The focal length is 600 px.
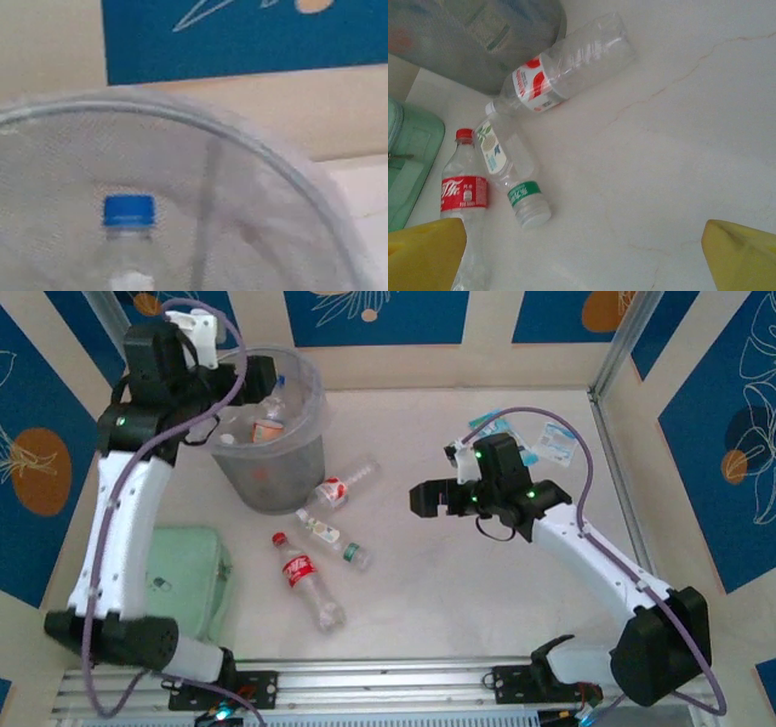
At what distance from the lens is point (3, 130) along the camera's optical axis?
13.00 inches

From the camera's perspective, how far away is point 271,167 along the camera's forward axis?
308mm

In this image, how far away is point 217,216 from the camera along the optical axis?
36.4cm

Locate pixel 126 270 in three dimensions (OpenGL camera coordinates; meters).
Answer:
(-0.038, -0.072, -0.350)

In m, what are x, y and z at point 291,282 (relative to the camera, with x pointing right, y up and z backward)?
(0.054, -0.076, -0.325)

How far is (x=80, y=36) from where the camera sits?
519 millimetres

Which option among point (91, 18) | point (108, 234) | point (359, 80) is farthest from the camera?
point (359, 80)

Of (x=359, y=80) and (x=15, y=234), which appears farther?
(x=359, y=80)

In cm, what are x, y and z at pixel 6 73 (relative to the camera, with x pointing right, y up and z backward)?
(-15.9, 6.2, -53.3)

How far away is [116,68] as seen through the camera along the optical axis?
1.808ft

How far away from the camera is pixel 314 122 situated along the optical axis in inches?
25.88

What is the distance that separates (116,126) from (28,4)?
0.645 feet

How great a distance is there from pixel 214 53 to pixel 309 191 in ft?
0.94

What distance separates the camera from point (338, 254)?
0.913ft

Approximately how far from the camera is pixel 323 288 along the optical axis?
292 mm

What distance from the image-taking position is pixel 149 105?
332 millimetres

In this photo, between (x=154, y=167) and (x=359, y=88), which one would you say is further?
(x=359, y=88)

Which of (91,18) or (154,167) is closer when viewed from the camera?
(154,167)

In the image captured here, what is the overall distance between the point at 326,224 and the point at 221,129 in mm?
78

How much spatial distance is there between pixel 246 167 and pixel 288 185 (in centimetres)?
2.8

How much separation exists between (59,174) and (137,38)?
0.21 m

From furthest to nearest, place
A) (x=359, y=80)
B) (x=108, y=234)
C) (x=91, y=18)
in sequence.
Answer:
(x=359, y=80)
(x=91, y=18)
(x=108, y=234)

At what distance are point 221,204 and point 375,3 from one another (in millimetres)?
298
